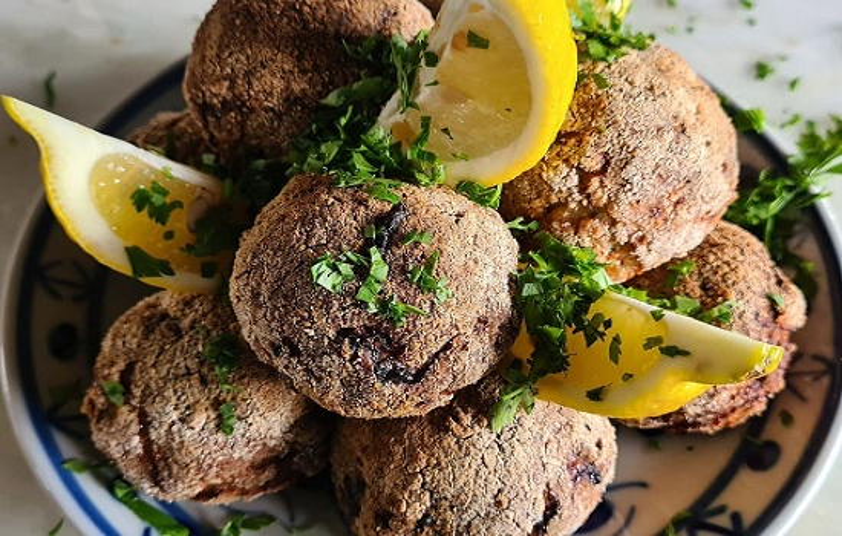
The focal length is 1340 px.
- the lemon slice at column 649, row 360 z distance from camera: 31 cm
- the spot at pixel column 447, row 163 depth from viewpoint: 32 cm
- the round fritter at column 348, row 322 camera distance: 30 cm
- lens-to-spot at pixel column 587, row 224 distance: 34 cm
